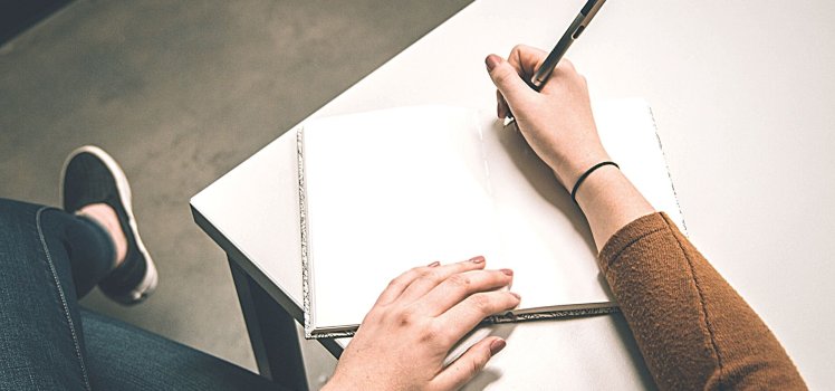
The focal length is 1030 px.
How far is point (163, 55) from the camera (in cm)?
157.2
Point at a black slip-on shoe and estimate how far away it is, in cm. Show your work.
Position in the image: (116, 193)
Edge pixels: (80, 148), (143, 299)
Span in the image = √((143 - 80)² + (299 - 148)²) = 164 px
True span ≈ 21.5 cm
Distance = focal length × true span / span in the image = 1030 × 21.5 / 164 = 135.0 cm
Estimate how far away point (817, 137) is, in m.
0.845
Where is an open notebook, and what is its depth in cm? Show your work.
Position in the image: (454, 207)
Edge pixels: (300, 217), (672, 193)
Span in the image = √((672 - 300)² + (217 - 193)²) = 373 px
True span ≈ 28.7 cm
Distance = focal length × true span / span in the image = 1030 × 28.7 / 373 = 79.3 cm
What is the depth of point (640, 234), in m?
0.754
